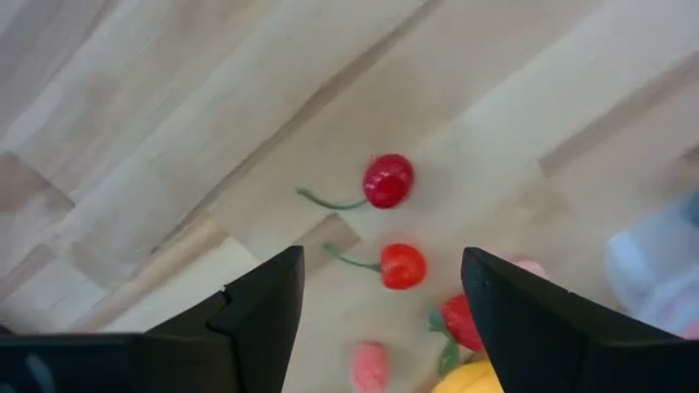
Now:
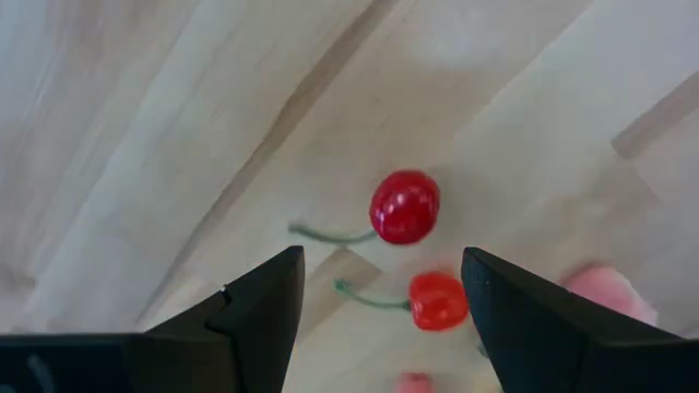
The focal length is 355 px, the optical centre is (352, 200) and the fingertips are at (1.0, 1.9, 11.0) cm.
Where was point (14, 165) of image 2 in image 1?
[93, 105]
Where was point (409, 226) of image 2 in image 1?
[389, 195]
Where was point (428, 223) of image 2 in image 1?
[405, 195]
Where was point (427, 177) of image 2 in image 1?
[408, 162]
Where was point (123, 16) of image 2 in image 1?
[215, 14]
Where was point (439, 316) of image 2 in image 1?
[401, 277]
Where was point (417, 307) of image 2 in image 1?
[386, 269]
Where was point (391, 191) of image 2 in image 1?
[380, 168]
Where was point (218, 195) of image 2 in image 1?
[247, 156]
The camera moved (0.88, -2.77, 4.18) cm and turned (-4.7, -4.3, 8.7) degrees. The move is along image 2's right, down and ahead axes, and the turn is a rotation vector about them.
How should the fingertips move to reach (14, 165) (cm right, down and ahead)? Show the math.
Match in image 1: (93, 105)
Lens distortion: small
With the camera's turn undone = (93, 105) rotated by (4.7, 4.3, -8.7) degrees = (114, 116)
Parallax in x = 114 - 14 = 100 px
Pixels from centre = 114 - 352 = -238 px
Depth = (focal length * move right - pixels from centre * move ahead) / parallax = (355 * 0.88 - (-238) * 4.18) / 100 = (312.4 - (-994.84)) / 100 = 1307.24 / 100 = 13.1 cm
Right of the camera = (x - centre x) * depth / focal length = (14 - 352) * 13.1 / 355 = -12.5 cm
Down from the camera = (y - centre y) * depth / focal length = (165 - 200) * 13.1 / 355 = -1.3 cm
Offset = (right, down, depth) - fingertips = (-12.5, -1.3, 13.1) - (1.0, 1.9, 11.0) = (-13.5, -3.2, 2.1) cm
Would the fingertips close on that exact spot? no
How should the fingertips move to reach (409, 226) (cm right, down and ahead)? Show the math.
Match in image 1: (389, 195)
Lens distortion: small
With the camera's turn undone = (389, 195) rotated by (4.7, 4.3, -8.7) degrees = (413, 158)
Parallax in y = 158 - 226 = -68 px
Pixels from centre = 158 - 200 = -42 px
Depth = (focal length * move down - pixels from centre * move ahead) / parallax = (355 * (-2.77) - (-42) * 4.18) / (-68) = (-983.35 - (-175.56)) / (-68) = -807.79 / (-68) = 11.9 cm
Right of the camera = (x - centre x) * depth / focal length = (409 - 352) * 11.9 / 355 = 1.9 cm
Down from the camera = (y - centre y) * depth / focal length = (226 - 200) * 11.9 / 355 = 0.9 cm
Offset = (right, down, depth) - fingertips = (1.9, 0.9, 11.9) - (1.0, 1.9, 11.0) = (0.9, -1.0, 0.9) cm
Would the fingertips close on that exact spot? maybe
